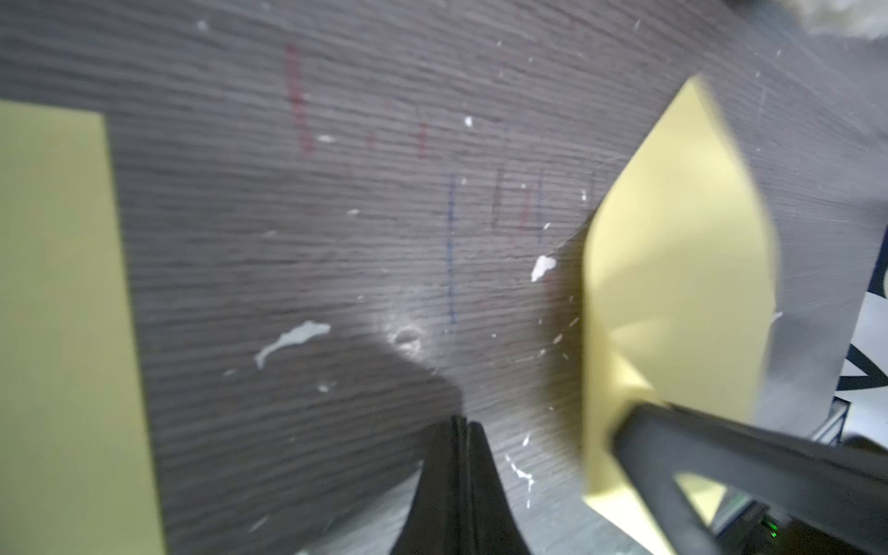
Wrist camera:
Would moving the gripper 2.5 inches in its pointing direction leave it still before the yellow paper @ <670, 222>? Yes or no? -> No
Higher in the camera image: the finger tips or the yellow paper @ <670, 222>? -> The yellow paper @ <670, 222>
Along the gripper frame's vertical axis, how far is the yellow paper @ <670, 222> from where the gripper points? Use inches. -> up by 2.0
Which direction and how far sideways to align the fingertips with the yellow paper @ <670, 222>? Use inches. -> right by 3.3
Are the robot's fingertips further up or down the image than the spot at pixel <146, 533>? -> Up
